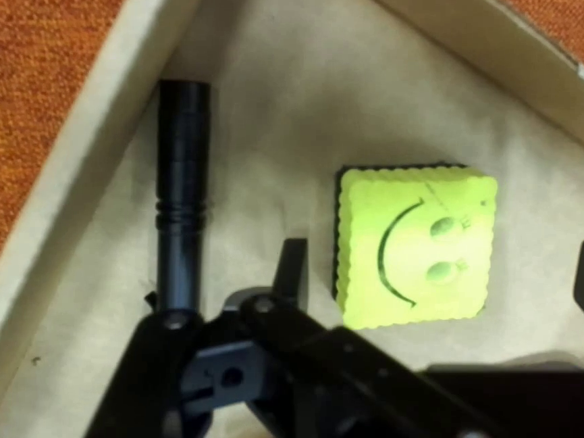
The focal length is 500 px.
The yellow box lies at roughly 6 inches from the camera.
The Euclidean distance from the yellow box located at x=421, y=248 to the black flashlight-like cylinder located at x=181, y=187 measures 3 inches.
To fit around the yellow box, the fingers should spread 2 inches.
